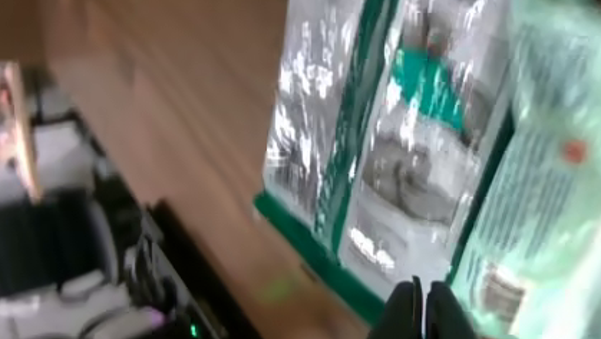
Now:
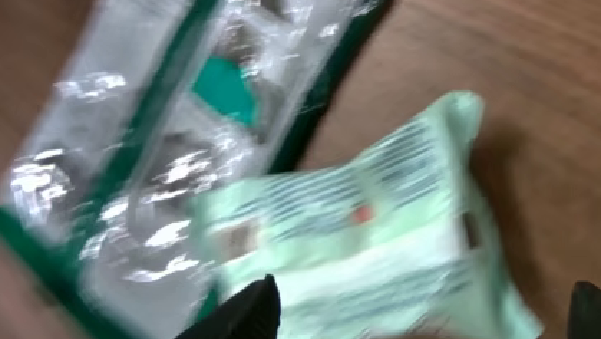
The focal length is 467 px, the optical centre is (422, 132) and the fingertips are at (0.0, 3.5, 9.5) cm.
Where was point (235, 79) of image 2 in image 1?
[432, 75]
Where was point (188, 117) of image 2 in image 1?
[395, 116]
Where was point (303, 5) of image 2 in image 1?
out of view
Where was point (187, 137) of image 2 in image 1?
[399, 138]
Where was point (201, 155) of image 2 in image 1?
[416, 157]
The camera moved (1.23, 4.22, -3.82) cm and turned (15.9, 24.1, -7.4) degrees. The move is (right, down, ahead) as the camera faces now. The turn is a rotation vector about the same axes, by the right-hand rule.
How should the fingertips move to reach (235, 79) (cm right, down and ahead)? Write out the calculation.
In image 1: (432, 75)
Lens distortion: small
Without the rotation = (432, 75) rotated by (-15.9, -24.1, 7.4) degrees = (223, 196)
Parallax in y = 196 - 79 = 117 px
Pixels from centre = 196 - 132 = 64 px
Depth = (focal length * move down - pixels from centre * move ahead) / parallax = (467 * 4.22 - 64 * (-3.82)) / 117 = (1970.74 - (-244.48)) / 117 = 2215.22 / 117 = 18.9 cm
Right of the camera = (x - centre x) * depth / focal length = (235 - 422) * 18.9 / 467 = -7.6 cm
Down from the camera = (y - centre y) * depth / focal length = (79 - 132) * 18.9 / 467 = -2.1 cm
Offset = (right, down, depth) - fingertips = (-7.6, -2.1, 18.9) - (0.0, 3.5, 9.5) = (-7.6, -5.6, 9.4) cm
Would closing now pinch that exact spot? no
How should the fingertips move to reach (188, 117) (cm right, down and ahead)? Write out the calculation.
In image 1: (395, 116)
Lens distortion: small
Without the rotation = (395, 116) rotated by (-15.9, -24.1, 7.4) degrees = (168, 238)
Parallax in y = 238 - 117 = 121 px
Pixels from centre = 238 - 132 = 106 px
Depth = (focal length * move down - pixels from centre * move ahead) / parallax = (467 * 4.22 - 106 * (-3.82)) / 121 = (1970.74 - (-404.92)) / 121 = 2375.66 / 121 = 19.6 cm
Right of the camera = (x - centre x) * depth / focal length = (188 - 422) * 19.6 / 467 = -9.8 cm
Down from the camera = (y - centre y) * depth / focal length = (117 - 132) * 19.6 / 467 = -0.6 cm
Offset = (right, down, depth) - fingertips = (-9.8, -0.6, 19.6) - (0.0, 3.5, 9.5) = (-9.8, -4.1, 10.1) cm
Would closing now pinch that exact spot? no
